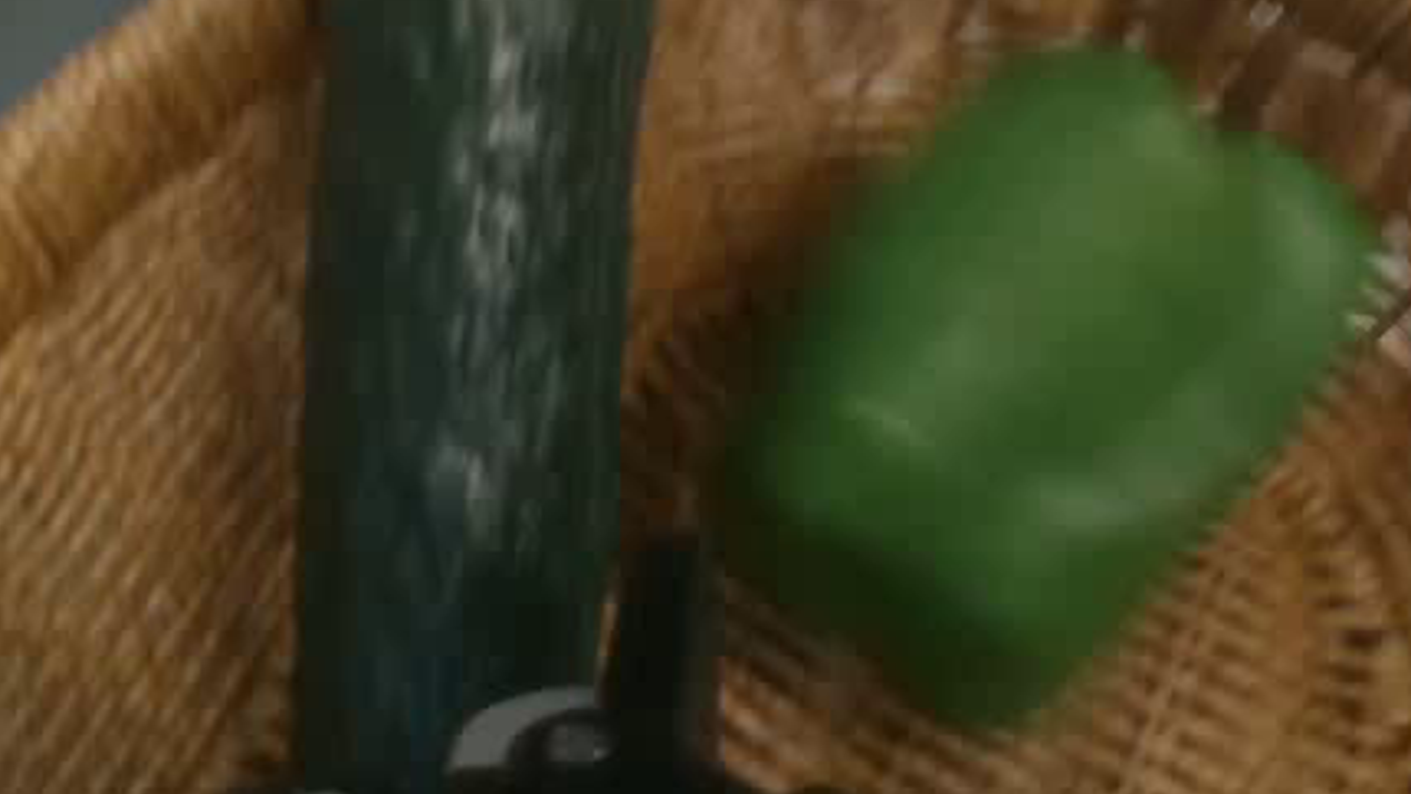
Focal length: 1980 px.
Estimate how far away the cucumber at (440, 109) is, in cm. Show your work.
Real size ~ 3.5 cm
Endpoints: (328, 99), (635, 127)
Size in the image = sqrt((635 - 328)**2 + (127 - 99)**2) = 308 px
Depth = focal length * real size / size in the image = 1980 * 3.5 / 308 = 22.5 cm
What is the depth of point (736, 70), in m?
0.298
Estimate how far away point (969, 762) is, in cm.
28.1
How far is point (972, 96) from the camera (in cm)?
28.3
